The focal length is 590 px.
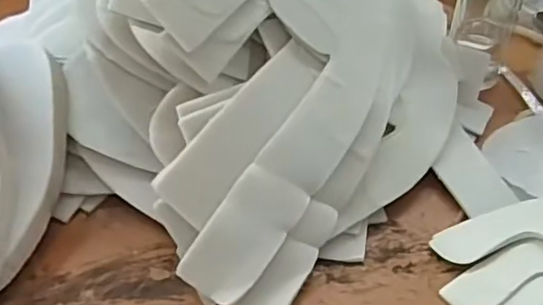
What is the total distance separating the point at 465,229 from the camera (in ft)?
1.690

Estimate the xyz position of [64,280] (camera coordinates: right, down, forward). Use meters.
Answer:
(-0.165, 0.105, 0.506)

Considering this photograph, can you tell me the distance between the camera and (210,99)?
50.5 centimetres

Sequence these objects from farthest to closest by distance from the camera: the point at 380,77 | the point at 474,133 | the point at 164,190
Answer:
the point at 474,133 > the point at 380,77 > the point at 164,190

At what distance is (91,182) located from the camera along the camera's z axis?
0.560m

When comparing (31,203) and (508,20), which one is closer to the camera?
(31,203)

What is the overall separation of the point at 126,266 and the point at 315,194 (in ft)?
0.554

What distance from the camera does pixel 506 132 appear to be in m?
0.597

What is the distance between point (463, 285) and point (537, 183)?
142mm

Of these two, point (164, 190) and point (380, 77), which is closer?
point (164, 190)

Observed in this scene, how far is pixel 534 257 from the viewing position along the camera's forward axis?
1.573ft

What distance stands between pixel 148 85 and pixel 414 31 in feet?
0.865

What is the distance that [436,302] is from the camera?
1.554 feet

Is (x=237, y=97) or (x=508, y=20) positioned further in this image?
(x=508, y=20)

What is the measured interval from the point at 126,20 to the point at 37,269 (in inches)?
8.54

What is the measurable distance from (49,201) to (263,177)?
0.178 m

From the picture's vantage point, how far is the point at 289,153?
19.53 inches

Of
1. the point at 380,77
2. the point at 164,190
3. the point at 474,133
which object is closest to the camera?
the point at 164,190

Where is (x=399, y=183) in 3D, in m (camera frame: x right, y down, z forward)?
(0.119, 0.029, 0.533)

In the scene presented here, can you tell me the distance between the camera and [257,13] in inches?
20.48

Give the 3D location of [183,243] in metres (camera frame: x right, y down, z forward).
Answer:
(-0.068, 0.073, 0.484)

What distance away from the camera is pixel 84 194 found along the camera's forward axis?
1.840 ft

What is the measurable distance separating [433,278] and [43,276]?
321mm
